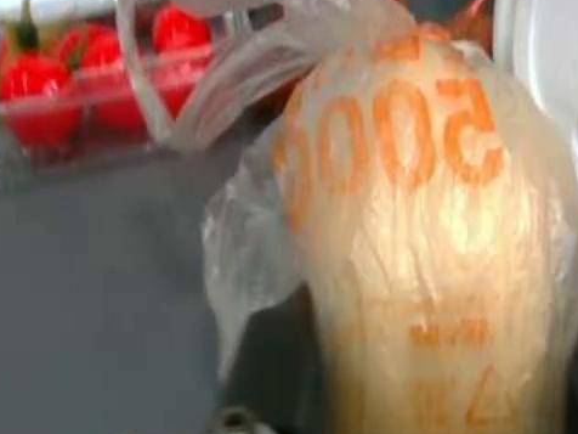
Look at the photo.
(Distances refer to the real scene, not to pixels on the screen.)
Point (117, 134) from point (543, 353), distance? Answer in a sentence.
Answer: The vector from point (117, 134) to point (543, 353) has a length of 195 millimeters.
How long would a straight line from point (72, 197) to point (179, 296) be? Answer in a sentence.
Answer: Point (72, 197) and point (179, 296) are 78 millimeters apart.
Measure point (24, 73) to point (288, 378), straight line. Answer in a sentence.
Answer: The estimated distance from point (288, 378) to point (24, 73) is 194 millimeters.
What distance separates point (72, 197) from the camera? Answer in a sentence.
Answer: The z-distance from the camera to point (72, 197) is 237 millimeters.
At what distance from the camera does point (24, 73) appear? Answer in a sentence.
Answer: From the look of it, point (24, 73) is 252 millimeters from the camera.
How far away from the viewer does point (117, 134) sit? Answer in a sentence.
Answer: The distance between the lens and point (117, 134) is 252 millimeters.
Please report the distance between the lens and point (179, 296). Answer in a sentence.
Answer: From where the picture was taken, point (179, 296) is about 181 millimeters away.
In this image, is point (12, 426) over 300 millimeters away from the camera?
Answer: no
